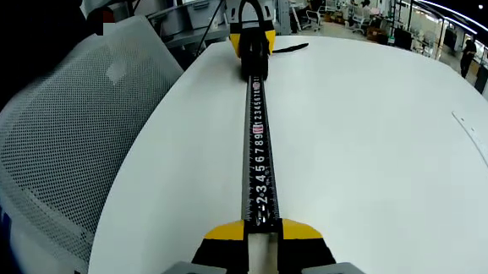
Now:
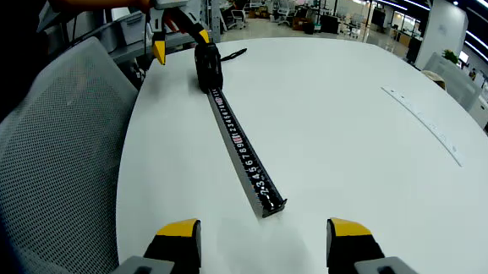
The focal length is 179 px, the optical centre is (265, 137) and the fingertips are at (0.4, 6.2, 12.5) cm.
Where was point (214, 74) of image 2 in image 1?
[258, 59]
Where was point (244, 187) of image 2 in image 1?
[243, 185]
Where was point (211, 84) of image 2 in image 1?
[253, 72]
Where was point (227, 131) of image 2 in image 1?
[250, 118]
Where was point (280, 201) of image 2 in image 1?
[275, 219]
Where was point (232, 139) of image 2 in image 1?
[251, 127]
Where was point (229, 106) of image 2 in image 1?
[264, 93]
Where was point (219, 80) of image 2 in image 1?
[263, 67]
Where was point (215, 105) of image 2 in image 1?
[250, 90]
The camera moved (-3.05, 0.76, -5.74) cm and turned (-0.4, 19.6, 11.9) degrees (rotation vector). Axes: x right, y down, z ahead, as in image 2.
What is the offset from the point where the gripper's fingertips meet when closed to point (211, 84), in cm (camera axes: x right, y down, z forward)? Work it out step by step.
Match in image 1: (253, 72)
Lens distortion: too large to triangulate
Depth: about 30.8 cm
Right of the camera: about -9.9 cm
Down from the camera: about -9.7 cm
From the fingertips = (right, down, depth) - fingertips = (-9.9, -9.7, 30.8) - (0.4, 6.2, 12.5) = (-10.3, -15.9, 18.3) cm
Between the fingers? no
